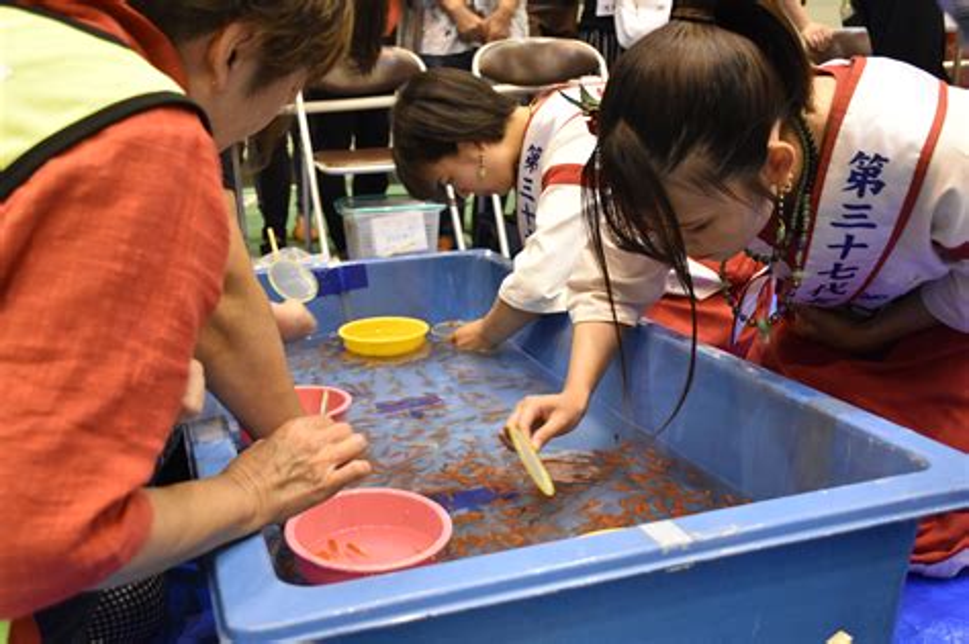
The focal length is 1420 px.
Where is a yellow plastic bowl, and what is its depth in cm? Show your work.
Pixel: (383, 336)
Endpoints: (340, 336), (426, 334)
Span in the image = sqrt((426 - 340)^2 + (336 - 334)^2) = 86 px
Physical span ≈ 14.3 cm
Depth = focal length * physical span / span in the image = 1420 * 14.3 / 86 = 236.1 cm
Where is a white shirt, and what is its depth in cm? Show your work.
Pixel: (550, 203)
Endpoints: (536, 311), (565, 88)
Span in the image = sqrt((565 - 536)^2 + (311 - 88)^2) = 225 px
Physical span ≈ 34.1 cm
Depth = focal length * physical span / span in the image = 1420 * 34.1 / 225 = 215.2 cm
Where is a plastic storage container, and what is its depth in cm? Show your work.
Pixel: (389, 225)
Endpoints: (344, 223), (436, 227)
Span in the image = sqrt((436 - 344)^2 + (227 - 223)^2) = 92 px
Physical span ≈ 20.8 cm
Depth = focal length * physical span / span in the image = 1420 * 20.8 / 92 = 321.0 cm
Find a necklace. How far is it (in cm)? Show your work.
Pixel: (783, 240)
Endpoints: (757, 328), (806, 123)
Span in the image = sqrt((806 - 757)^2 + (328 - 123)^2) = 211 px
Physical span ≈ 25.4 cm
Depth = focal length * physical span / span in the image = 1420 * 25.4 / 211 = 170.9 cm
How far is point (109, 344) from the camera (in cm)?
121.2
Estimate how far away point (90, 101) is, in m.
1.21
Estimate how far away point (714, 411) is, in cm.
184.5
